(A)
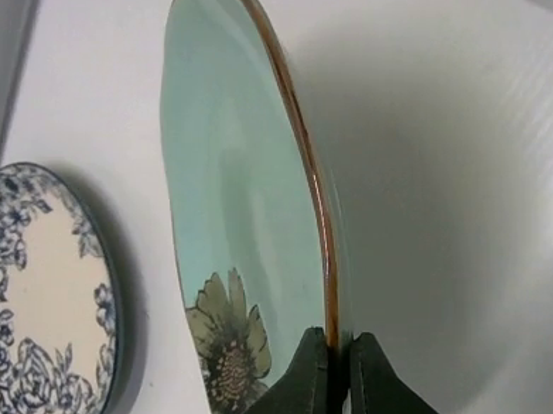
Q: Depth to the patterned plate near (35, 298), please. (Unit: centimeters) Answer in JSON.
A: {"result_cm": 46.3}
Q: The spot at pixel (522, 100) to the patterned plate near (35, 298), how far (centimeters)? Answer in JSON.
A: {"result_cm": 39.6}
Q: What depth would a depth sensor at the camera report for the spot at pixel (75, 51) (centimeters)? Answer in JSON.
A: {"result_cm": 42.7}
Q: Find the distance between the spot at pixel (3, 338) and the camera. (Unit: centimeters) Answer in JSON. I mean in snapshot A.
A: {"result_cm": 49.5}
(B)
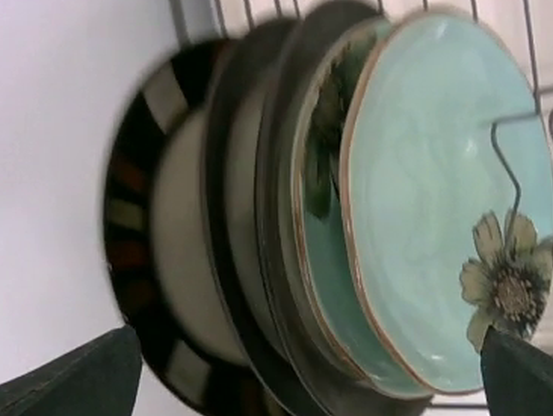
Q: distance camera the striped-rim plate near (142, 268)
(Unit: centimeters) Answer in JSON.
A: {"result_cm": 28.8}
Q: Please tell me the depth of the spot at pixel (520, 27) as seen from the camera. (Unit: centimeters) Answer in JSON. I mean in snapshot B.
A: {"result_cm": 37.2}
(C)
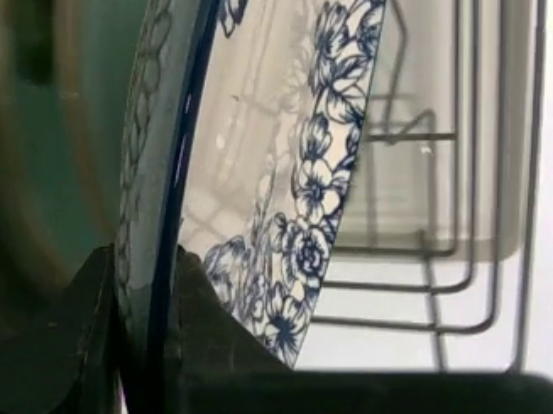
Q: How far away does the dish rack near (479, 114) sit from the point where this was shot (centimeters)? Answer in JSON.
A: {"result_cm": 32.6}
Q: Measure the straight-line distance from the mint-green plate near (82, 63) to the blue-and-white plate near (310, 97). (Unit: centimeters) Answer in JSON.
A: {"result_cm": 7.9}
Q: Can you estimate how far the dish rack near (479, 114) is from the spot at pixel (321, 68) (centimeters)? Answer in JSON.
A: {"result_cm": 12.6}
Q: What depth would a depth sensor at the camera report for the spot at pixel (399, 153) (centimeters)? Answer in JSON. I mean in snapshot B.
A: {"result_cm": 27.1}
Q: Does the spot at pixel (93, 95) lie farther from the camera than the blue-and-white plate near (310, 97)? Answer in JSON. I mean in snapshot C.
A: {"result": false}
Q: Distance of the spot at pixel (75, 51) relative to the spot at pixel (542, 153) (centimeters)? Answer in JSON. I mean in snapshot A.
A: {"result_cm": 33.7}
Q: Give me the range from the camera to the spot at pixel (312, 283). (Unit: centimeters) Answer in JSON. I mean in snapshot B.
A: {"result_cm": 25.0}
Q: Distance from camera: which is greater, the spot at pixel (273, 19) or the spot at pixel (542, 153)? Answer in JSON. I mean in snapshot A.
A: {"result": "spot at pixel (273, 19)"}
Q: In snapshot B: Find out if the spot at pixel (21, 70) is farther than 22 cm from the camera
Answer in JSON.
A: {"result": true}
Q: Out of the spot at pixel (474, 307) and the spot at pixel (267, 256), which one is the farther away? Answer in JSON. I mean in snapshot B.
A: {"result": "spot at pixel (474, 307)"}
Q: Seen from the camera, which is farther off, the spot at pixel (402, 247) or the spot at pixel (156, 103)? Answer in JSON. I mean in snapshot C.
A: {"result": "spot at pixel (402, 247)"}
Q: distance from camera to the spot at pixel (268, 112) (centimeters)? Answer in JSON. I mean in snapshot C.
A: {"result_cm": 21.1}
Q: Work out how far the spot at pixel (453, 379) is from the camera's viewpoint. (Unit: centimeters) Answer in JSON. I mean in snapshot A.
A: {"result_cm": 23.7}
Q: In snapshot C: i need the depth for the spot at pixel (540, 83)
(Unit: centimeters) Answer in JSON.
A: {"result_cm": 34.9}
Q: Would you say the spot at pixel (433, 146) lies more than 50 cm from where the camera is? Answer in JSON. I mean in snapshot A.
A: {"result": false}
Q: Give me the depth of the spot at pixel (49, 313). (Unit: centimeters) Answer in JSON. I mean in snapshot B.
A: {"result_cm": 43.6}
